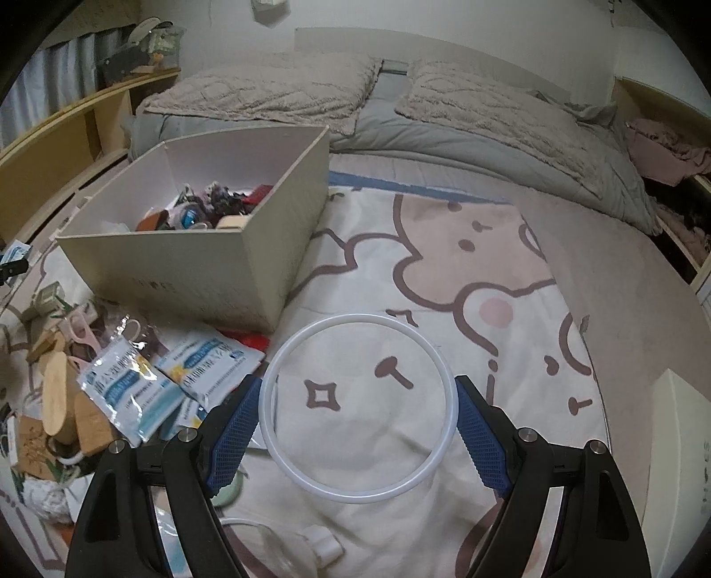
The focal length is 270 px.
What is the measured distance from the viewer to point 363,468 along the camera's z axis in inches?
6.62

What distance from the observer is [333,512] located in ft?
0.48

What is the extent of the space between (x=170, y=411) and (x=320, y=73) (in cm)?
89.0

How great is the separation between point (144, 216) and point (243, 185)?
0.601 ft

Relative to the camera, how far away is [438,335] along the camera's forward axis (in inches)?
9.85

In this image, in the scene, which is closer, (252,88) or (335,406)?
(335,406)

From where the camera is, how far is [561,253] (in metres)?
0.39

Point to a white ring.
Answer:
[438,460]

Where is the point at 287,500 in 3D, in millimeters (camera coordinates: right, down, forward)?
(-48, 132, 148)

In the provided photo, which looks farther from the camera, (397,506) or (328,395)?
(328,395)

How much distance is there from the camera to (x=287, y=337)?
0.775 feet

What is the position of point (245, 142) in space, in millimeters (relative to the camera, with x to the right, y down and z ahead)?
(-172, -248, 339)

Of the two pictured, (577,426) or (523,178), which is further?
(523,178)

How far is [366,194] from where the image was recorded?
0.39 m

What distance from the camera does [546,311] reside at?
10.70 inches

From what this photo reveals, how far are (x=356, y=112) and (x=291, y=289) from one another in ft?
1.94

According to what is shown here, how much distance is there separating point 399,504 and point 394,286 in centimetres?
21.2

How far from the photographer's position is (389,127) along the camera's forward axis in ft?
1.96
